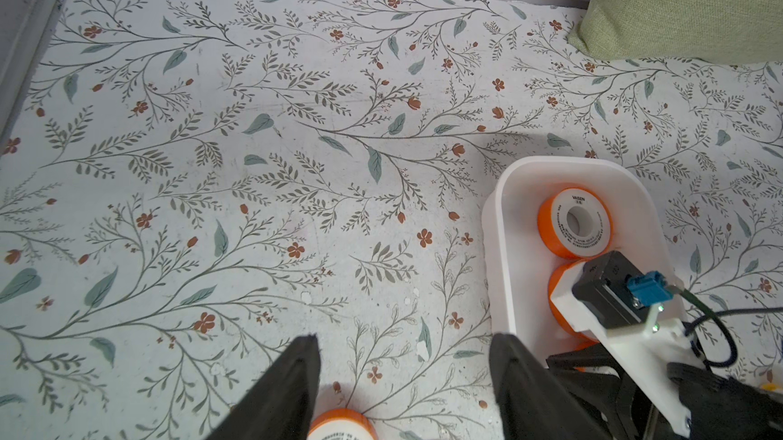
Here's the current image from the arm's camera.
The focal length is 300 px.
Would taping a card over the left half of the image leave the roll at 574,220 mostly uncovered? yes
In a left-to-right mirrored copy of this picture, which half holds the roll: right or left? left
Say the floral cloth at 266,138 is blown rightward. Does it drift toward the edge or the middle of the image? the middle
